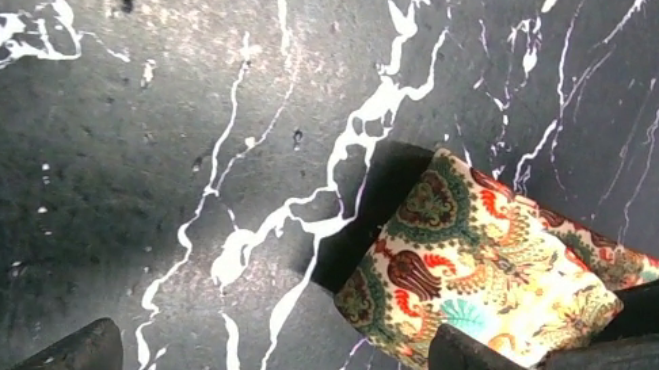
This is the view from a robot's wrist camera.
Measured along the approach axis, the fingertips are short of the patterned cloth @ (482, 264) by 31 mm.
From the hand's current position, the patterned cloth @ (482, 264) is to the right.
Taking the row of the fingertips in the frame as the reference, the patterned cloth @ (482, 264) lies above it.
